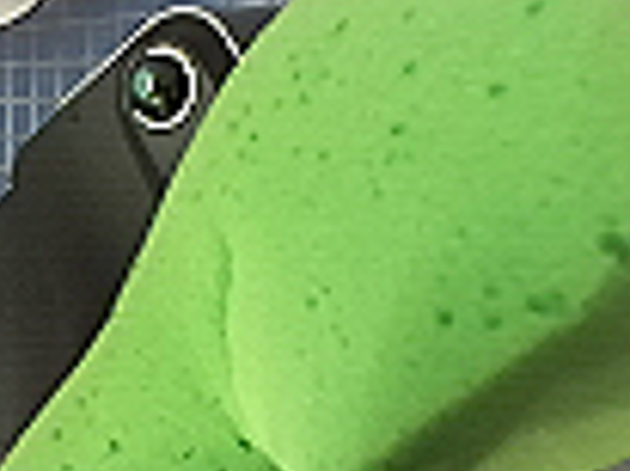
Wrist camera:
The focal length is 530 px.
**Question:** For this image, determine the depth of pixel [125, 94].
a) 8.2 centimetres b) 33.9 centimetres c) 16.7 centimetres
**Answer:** b

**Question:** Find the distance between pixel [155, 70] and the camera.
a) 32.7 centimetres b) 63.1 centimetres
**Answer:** a

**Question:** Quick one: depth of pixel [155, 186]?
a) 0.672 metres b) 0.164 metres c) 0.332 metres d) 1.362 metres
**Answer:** c

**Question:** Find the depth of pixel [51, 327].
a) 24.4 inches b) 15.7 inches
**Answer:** b

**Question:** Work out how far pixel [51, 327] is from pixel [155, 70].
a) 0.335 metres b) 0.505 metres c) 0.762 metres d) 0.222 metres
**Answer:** d

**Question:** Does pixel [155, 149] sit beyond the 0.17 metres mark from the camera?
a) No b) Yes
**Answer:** b

